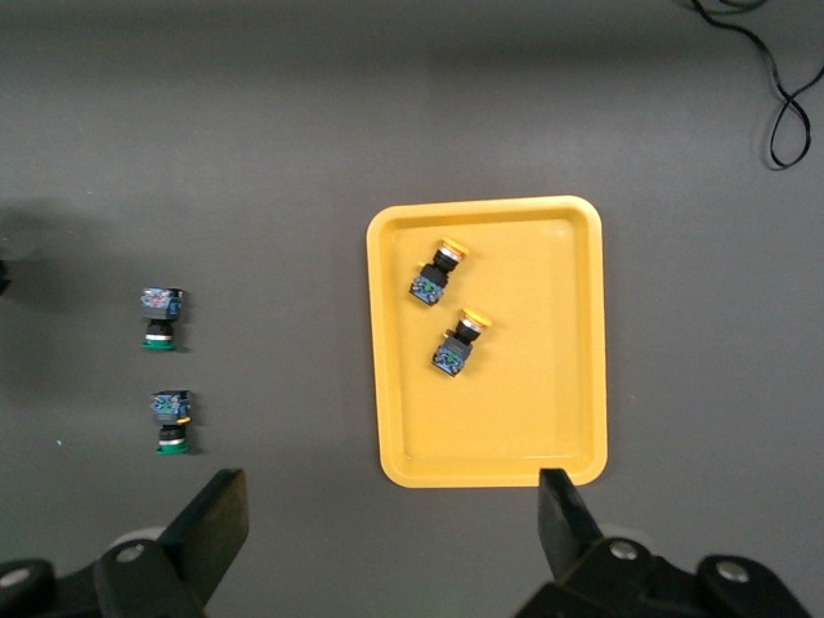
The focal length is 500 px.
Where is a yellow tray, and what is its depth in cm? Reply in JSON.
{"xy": [522, 412], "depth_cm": 60.6}
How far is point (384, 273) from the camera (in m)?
0.591
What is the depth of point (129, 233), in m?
0.644
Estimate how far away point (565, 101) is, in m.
0.575
